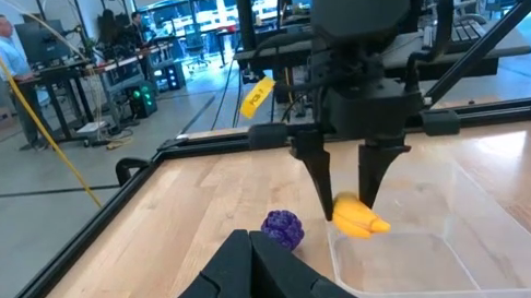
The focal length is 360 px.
Query: If the yellow banana seen at (358, 222) slid sideways at a constant speed, which way, left or right, would get it out of the photo sooner?
Result: Right
Query: Suppose the planner flips the frame vertically. Which side, right or left, holds the yellow banana seen at (358, 222)?
Result: Right
